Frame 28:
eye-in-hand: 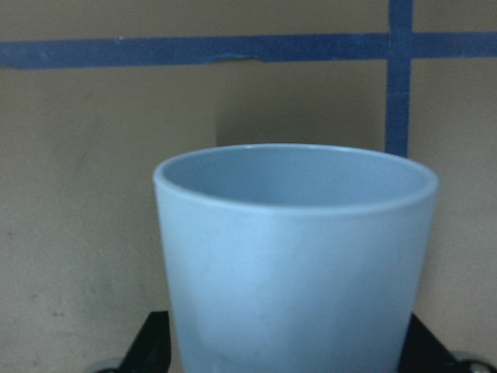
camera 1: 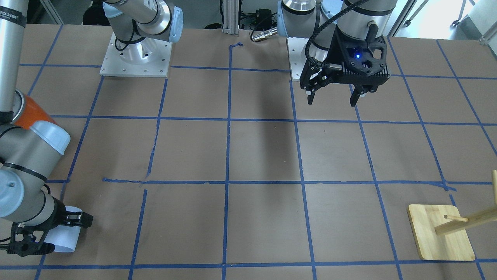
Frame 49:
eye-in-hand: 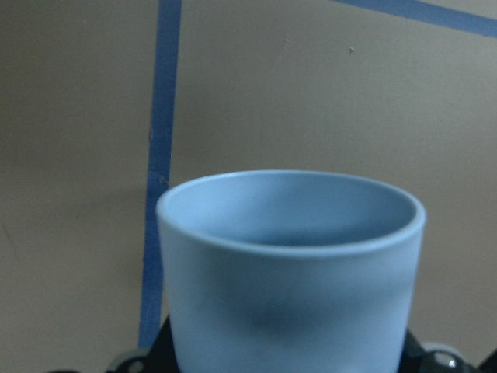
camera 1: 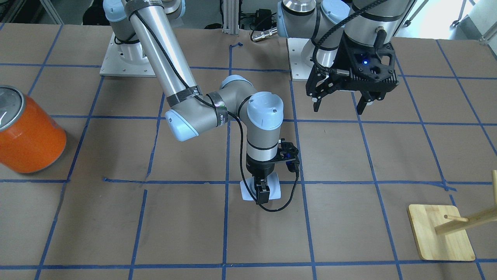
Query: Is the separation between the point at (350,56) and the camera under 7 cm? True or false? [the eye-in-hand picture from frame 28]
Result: False
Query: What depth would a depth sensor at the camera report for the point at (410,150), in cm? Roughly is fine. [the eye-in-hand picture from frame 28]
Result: ~15 cm
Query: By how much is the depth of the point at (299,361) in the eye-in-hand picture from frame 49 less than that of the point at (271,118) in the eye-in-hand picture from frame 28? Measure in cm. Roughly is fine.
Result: 4 cm
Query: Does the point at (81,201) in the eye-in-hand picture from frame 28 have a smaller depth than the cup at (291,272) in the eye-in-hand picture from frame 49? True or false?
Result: False
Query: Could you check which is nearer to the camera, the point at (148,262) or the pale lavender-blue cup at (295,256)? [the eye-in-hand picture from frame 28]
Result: The pale lavender-blue cup at (295,256)
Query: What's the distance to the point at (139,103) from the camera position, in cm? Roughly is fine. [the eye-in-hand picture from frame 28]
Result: ~14 cm
